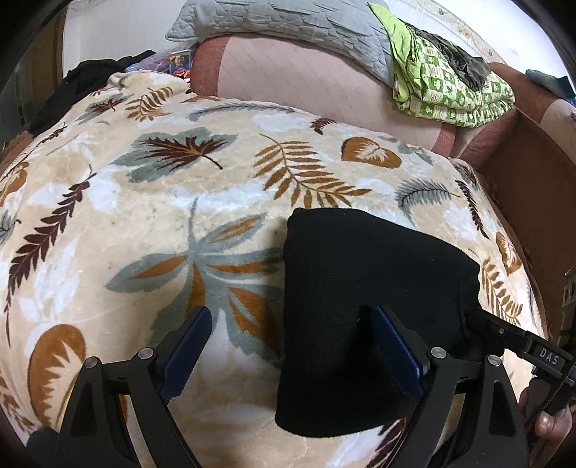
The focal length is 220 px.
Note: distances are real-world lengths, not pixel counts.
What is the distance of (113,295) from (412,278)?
0.754 ft

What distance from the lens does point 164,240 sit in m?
0.171

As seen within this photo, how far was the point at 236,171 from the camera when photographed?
0.246 meters

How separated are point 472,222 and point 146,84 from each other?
30.96 inches

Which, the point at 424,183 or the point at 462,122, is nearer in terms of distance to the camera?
the point at 424,183

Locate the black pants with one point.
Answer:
(360, 295)

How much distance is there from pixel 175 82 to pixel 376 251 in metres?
0.576

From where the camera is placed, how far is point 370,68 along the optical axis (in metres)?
0.383

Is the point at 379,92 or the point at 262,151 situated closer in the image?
the point at 262,151

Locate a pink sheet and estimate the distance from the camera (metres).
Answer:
[306, 86], 0.430 metres

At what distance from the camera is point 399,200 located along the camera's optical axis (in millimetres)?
290

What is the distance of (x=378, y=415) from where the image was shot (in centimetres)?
9.0

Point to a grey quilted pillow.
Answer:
(288, 25)

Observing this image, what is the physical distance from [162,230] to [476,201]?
2.064ft

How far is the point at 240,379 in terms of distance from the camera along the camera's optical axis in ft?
0.410

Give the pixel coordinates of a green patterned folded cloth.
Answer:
(446, 79)

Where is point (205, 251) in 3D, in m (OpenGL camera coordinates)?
(-0.073, -0.004, -0.176)

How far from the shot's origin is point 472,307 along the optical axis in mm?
150

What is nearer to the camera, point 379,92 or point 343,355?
point 343,355

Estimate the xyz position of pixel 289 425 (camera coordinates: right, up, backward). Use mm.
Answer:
(-1, -95, -90)

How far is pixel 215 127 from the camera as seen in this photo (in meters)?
0.301

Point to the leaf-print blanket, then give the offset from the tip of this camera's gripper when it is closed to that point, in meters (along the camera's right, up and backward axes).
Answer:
[162,201], offset (-0.130, 0.080, -0.062)
